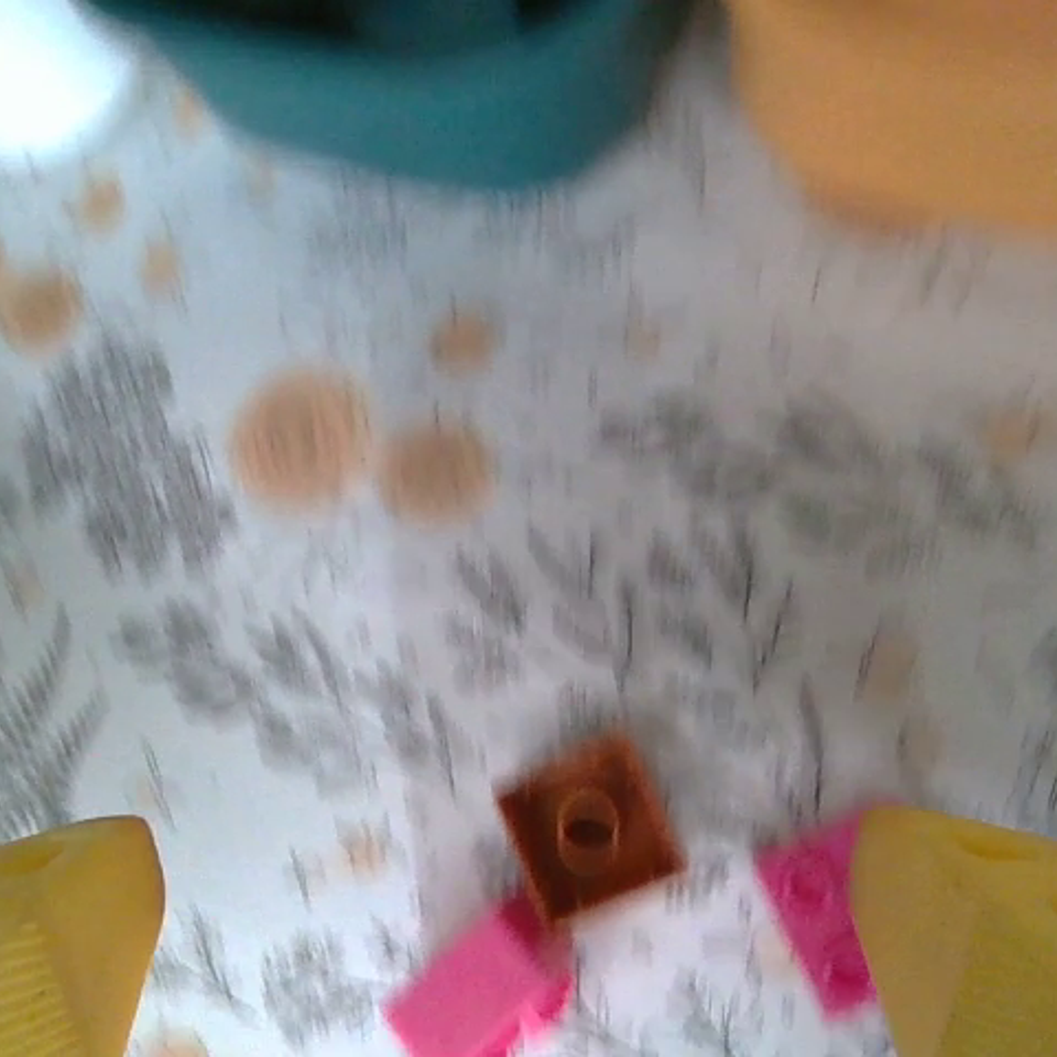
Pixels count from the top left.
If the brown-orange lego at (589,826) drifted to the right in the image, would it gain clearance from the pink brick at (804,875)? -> No
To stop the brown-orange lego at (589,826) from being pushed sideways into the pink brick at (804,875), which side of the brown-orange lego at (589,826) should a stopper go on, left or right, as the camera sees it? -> Right
